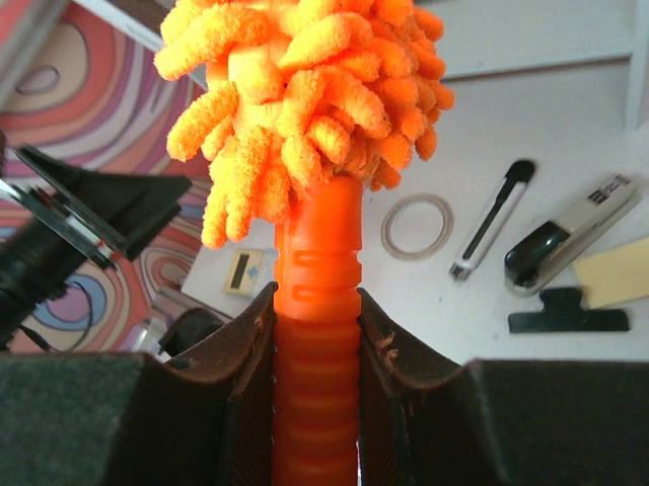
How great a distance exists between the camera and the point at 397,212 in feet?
1.796

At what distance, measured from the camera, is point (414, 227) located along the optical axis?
0.526m

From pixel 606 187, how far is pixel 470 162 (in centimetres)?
16.7

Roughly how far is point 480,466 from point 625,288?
43.1cm

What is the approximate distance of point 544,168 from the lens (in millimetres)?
462

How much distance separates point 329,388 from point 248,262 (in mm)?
562

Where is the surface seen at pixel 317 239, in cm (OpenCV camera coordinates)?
(-0.1, -0.2, 10.4)

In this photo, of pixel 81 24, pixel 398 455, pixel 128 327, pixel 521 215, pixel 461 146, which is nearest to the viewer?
pixel 398 455

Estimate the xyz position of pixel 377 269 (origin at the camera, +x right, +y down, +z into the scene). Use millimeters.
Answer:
(72, 30, 531)

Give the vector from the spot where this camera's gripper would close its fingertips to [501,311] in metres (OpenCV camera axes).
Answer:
(0.193, 0.051, 0.280)

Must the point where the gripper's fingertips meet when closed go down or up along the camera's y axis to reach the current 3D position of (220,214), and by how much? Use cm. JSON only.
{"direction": "up", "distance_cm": 2.6}

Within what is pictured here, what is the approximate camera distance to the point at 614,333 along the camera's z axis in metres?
0.368

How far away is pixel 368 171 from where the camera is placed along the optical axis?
0.356 feet

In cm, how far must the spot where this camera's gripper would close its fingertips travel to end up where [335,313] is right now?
4.5

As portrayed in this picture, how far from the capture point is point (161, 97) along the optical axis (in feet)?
2.335

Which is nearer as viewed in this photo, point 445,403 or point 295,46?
point 445,403

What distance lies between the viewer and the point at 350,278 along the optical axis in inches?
4.25

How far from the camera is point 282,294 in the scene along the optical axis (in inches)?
4.26

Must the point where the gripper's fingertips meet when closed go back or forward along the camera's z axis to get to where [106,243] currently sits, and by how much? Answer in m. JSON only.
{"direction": "forward", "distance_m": 0.166}

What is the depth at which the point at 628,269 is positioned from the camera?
376mm

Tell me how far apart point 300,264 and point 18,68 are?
651mm

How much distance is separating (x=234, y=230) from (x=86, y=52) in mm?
683

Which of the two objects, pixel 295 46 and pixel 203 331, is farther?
pixel 203 331

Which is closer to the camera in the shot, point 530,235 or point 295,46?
point 295,46

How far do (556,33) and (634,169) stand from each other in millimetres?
162

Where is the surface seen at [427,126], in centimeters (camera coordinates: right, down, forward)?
(2.9, -3.4, 11.2)

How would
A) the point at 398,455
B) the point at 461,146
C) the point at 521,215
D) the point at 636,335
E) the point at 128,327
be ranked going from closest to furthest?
the point at 398,455 → the point at 636,335 → the point at 521,215 → the point at 461,146 → the point at 128,327
